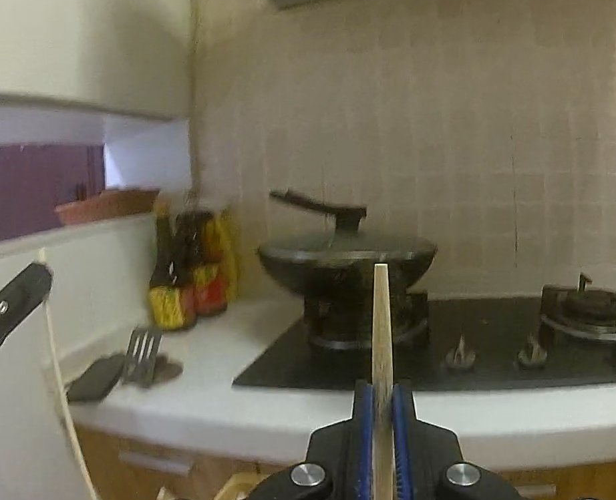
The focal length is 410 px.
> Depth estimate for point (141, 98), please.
Depth: 86.7cm.
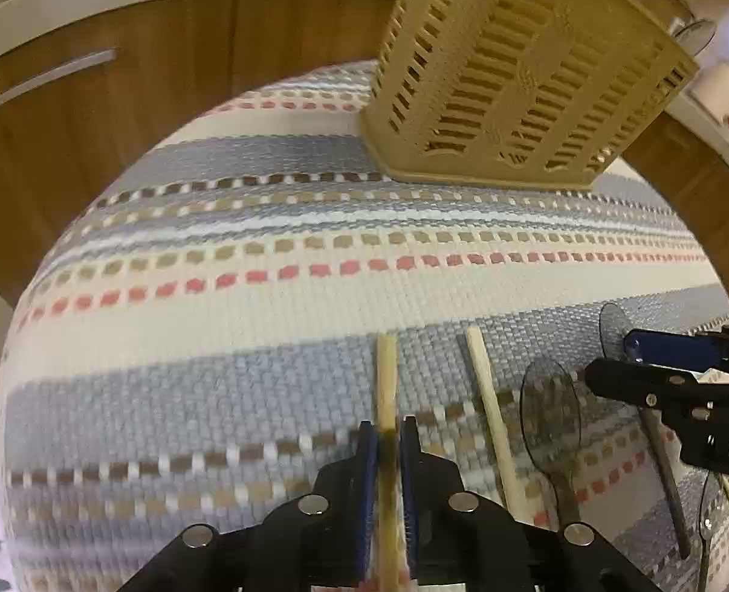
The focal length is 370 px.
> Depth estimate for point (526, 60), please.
Depth: 13.2cm.
